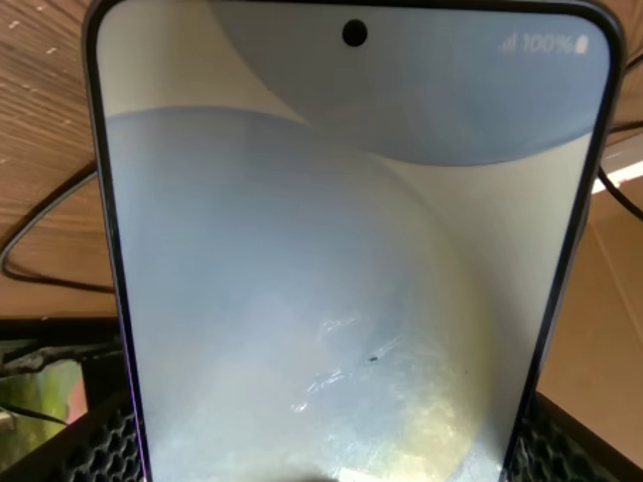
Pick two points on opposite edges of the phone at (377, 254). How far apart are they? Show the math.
Real size ~ 7.6 cm
Edges: (112, 254), (571, 254)
Size in the image = 571 - 112 = 459 px
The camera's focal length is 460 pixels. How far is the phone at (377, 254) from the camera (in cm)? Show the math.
Distance = focal length * real size / size in the image = 460 * 7.6 / 459 = 7.6 cm
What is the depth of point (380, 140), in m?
0.069
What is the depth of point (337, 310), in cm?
8.1
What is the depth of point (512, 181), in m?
0.069
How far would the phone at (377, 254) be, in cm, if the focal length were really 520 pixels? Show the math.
Distance = focal length * real size / size in the image = 520 * 7.6 / 459 = 8.6 cm
